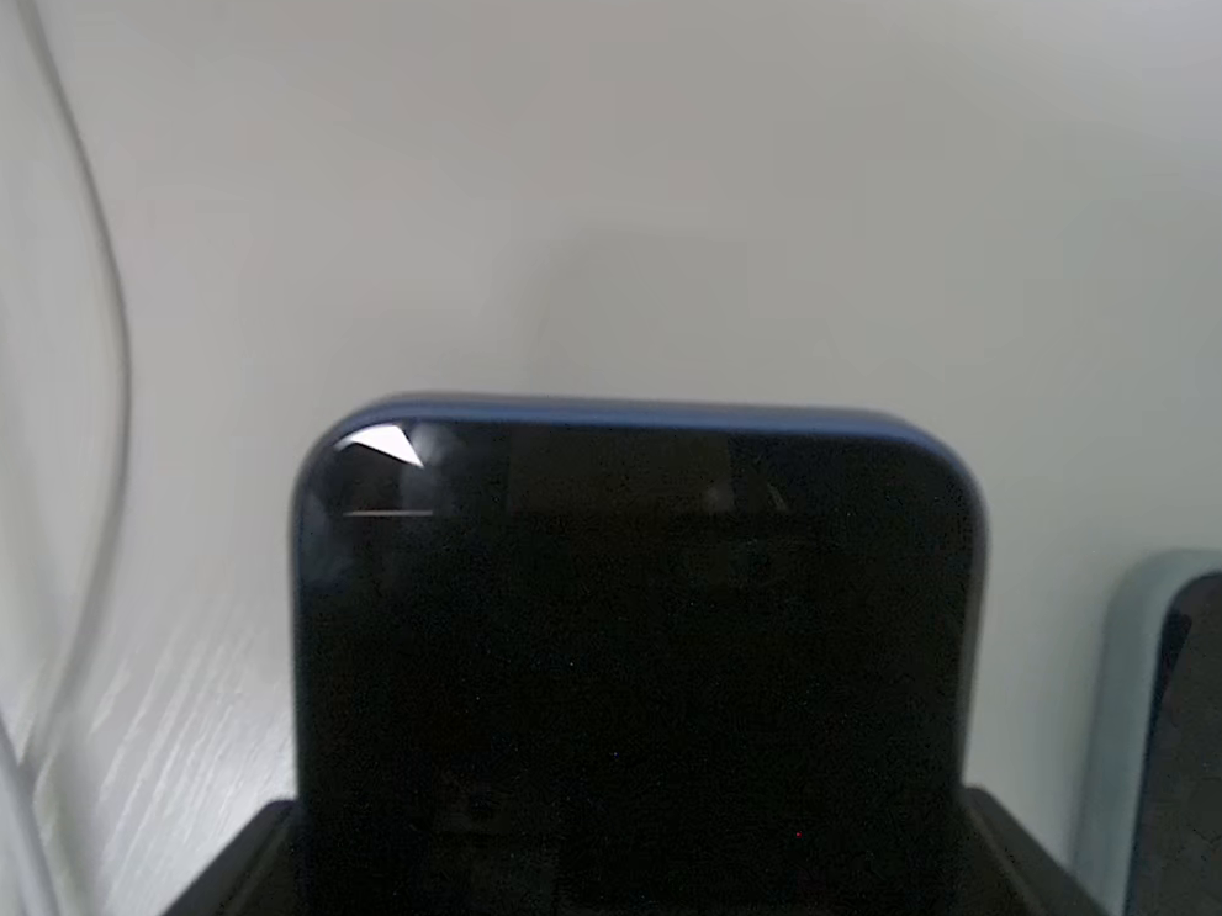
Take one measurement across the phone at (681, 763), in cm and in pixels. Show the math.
Real size: about 6.7 cm
Edges: (299, 763), (959, 763)
Apparent size = 959 - 299 = 660 px
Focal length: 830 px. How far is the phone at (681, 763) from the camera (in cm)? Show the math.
Distance from the camera = focal length * real size / apparent size = 830 * 6.7 / 660 = 8.4 cm
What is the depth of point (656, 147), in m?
0.149
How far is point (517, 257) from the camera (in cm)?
14.7
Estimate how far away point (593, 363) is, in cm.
14.5
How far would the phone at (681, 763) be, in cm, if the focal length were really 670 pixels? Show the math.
Distance from the camera = focal length * real size / apparent size = 670 * 6.7 / 660 = 6.8 cm
